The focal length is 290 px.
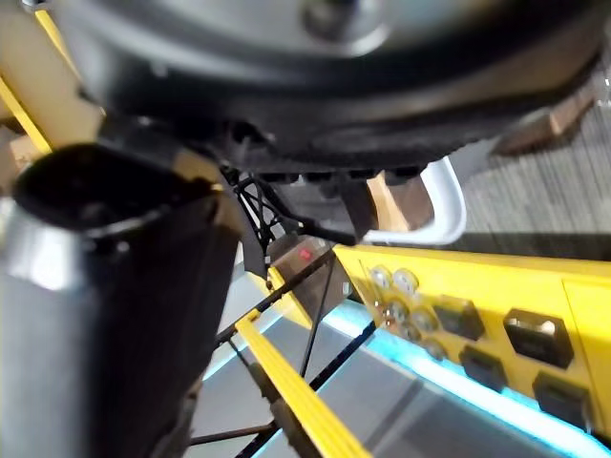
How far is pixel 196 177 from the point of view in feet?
0.181

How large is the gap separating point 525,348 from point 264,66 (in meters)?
0.854

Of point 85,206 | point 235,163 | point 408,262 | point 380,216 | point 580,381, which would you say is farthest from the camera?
point 408,262

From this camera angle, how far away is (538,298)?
2.036 feet

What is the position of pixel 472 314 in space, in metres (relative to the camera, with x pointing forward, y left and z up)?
(0.800, -0.441, -0.219)

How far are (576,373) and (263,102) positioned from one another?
0.910 m

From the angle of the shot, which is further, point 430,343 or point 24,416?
point 430,343

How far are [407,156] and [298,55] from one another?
34 millimetres

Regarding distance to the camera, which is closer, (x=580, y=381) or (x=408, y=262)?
(x=580, y=381)

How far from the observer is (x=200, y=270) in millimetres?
60

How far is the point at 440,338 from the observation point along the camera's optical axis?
969 mm

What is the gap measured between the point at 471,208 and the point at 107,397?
1009 mm

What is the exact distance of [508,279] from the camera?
660mm

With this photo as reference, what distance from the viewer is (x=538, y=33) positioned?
0.038 m

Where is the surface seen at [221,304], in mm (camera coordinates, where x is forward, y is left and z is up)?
(72, 23, -17)

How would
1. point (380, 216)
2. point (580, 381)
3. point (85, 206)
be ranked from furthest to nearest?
point (580, 381) → point (380, 216) → point (85, 206)

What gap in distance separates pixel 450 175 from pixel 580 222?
662mm

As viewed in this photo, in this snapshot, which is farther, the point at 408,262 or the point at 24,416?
the point at 408,262

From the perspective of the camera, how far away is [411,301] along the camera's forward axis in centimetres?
100.7

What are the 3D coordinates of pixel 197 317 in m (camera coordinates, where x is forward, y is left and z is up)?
(0.062, 0.025, -0.018)

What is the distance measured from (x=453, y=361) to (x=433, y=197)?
90.6 cm

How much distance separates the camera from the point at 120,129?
52 mm

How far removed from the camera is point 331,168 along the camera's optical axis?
7.7 cm
